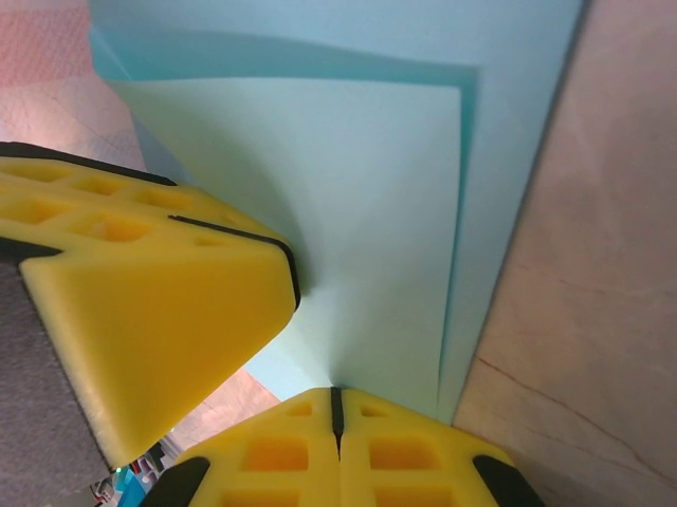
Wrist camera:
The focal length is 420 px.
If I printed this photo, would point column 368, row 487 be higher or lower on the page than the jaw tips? Lower.
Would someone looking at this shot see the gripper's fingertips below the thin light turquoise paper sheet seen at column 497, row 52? Yes.
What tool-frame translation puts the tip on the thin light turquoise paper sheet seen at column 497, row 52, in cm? 1 cm right; 7 cm up; 2 cm back.
